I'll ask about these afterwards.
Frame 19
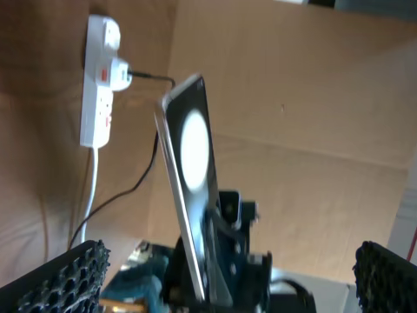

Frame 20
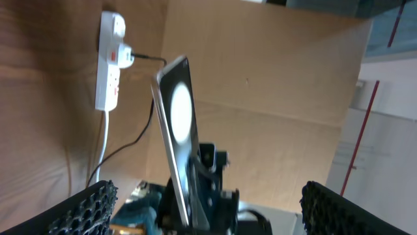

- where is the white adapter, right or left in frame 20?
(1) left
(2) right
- (1)
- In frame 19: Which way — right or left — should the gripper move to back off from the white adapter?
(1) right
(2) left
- (1)
